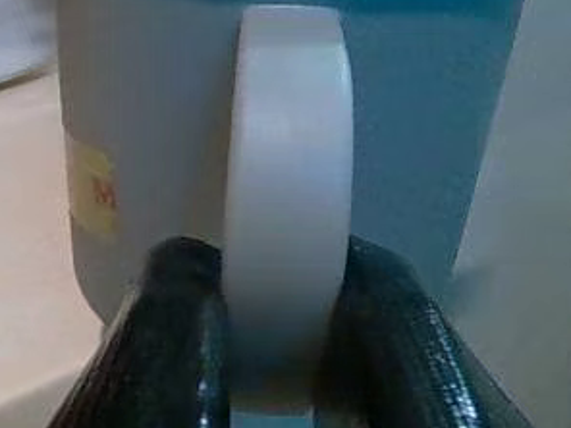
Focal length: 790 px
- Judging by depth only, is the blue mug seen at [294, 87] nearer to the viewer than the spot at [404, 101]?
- Yes
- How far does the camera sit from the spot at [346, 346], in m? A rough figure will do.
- 0.08 m
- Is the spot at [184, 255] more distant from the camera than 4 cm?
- Yes
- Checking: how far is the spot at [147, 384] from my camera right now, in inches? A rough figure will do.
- 3 in
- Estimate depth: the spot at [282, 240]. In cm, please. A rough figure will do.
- 8 cm
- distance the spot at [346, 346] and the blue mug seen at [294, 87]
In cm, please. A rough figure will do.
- 3 cm
